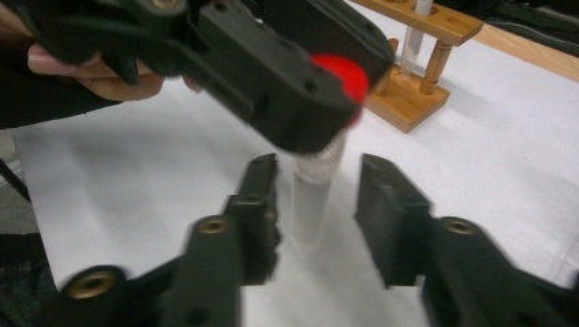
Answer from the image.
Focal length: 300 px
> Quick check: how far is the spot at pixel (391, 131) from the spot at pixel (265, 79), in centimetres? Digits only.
25.3
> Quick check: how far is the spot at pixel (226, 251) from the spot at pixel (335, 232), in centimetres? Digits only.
15.4
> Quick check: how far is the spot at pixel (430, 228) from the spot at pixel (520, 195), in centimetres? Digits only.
20.2
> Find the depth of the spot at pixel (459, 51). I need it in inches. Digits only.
14.4
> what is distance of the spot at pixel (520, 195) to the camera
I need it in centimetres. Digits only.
23.6
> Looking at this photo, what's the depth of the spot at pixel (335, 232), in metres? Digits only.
0.220
